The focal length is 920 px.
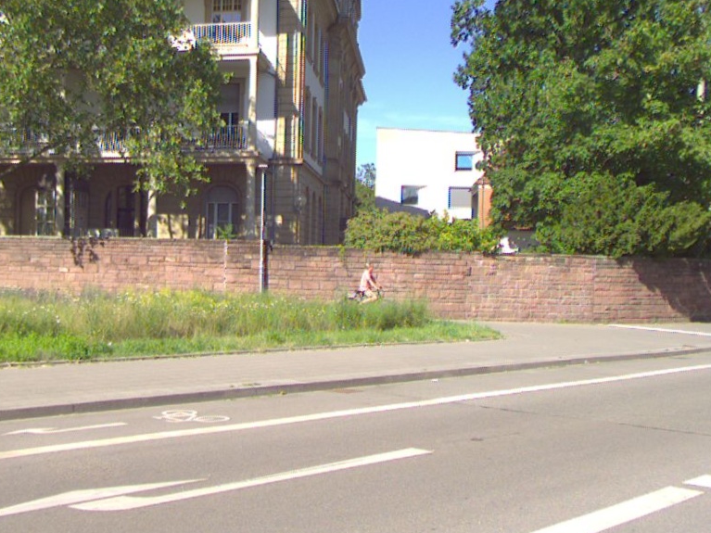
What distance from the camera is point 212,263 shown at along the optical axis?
2991 cm

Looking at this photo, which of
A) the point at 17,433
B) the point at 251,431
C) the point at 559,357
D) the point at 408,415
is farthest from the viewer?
the point at 559,357

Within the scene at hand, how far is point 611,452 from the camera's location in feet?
29.3

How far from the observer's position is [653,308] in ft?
117

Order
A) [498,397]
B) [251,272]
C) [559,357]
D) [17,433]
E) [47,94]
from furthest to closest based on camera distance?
[47,94], [251,272], [559,357], [498,397], [17,433]

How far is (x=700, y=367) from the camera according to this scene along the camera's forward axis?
1888 centimetres

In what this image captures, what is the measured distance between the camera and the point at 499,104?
4182 centimetres

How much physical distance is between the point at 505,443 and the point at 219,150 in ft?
105

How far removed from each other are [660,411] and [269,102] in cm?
3273

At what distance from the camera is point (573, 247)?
41348mm

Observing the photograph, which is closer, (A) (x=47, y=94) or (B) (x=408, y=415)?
(B) (x=408, y=415)

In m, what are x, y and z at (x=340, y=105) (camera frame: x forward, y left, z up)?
(54.39, 1.01, 9.01)

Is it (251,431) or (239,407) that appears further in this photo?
(239,407)

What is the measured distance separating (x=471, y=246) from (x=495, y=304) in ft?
6.68

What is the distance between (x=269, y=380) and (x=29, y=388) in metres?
3.53

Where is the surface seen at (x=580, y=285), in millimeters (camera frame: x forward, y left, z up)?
(33642, -7472, -620)

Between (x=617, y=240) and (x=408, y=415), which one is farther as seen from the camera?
(x=617, y=240)

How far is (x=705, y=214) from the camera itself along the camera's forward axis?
3358cm

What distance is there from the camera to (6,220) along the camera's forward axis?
142 feet

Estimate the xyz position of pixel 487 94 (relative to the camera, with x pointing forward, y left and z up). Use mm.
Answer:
(41429, -5406, 7106)

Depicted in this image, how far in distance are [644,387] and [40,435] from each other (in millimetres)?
9759

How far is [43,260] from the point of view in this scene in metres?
30.0

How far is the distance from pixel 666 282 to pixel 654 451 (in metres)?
28.2
